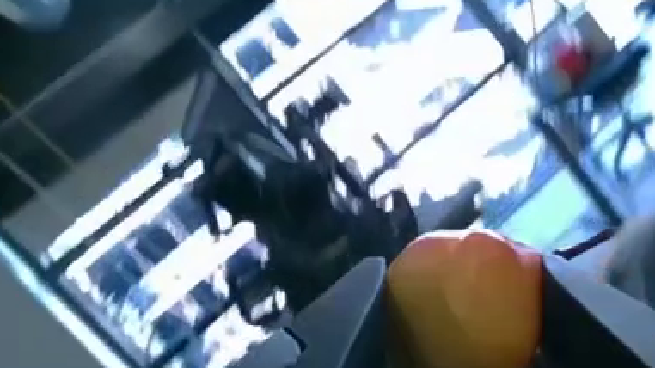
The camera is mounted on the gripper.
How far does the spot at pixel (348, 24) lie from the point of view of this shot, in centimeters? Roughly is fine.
Around 362 centimeters
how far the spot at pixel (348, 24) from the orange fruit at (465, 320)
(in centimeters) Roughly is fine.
Around 369 centimeters
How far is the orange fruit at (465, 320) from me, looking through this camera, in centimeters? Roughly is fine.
Around 9 centimeters
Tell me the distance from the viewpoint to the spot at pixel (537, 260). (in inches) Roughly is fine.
Around 4 inches
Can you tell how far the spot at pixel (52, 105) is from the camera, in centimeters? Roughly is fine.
Around 350 centimeters
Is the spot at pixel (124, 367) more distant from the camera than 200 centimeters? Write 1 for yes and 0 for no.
1
